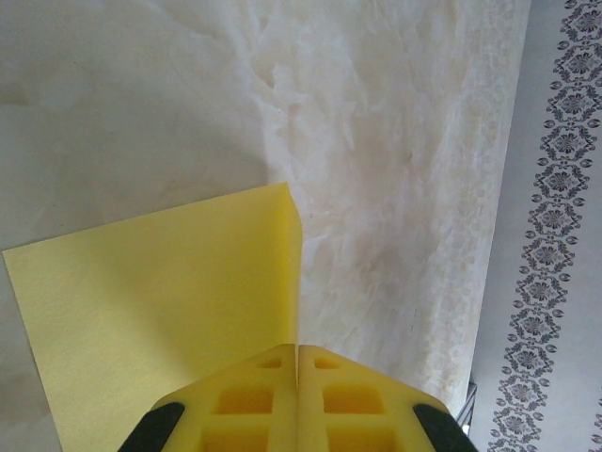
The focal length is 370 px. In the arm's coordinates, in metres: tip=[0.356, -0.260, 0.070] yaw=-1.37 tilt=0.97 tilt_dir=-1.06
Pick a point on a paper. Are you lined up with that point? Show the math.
Paper: pixel (138, 306)
Spot straight below the gripper: (171, 312)
Error right in the image ≈ -0.011 m
Error up in the image ≈ 0.006 m
Image right, in the arm's axes = (cos(yaw), sin(yaw)) = (cos(-1.37), sin(-1.37)) = (0.199, -0.980)
Image up, in the arm's axes = (-sin(yaw), cos(yaw)) = (0.980, 0.199)
Move = error right × image right + error up × image up = -0.011 × (0.199, -0.980) + 0.006 × (0.980, 0.199) = (0.004, 0.012) m
Goal = tip + move = (0.356, -0.260) + (0.004, 0.012) = (0.360, -0.248) m
Length of the move = √(0.004² + 0.012²) = 0.013 m
Lined up (within 0.02 m)? 0.013 < 0.02, so yes
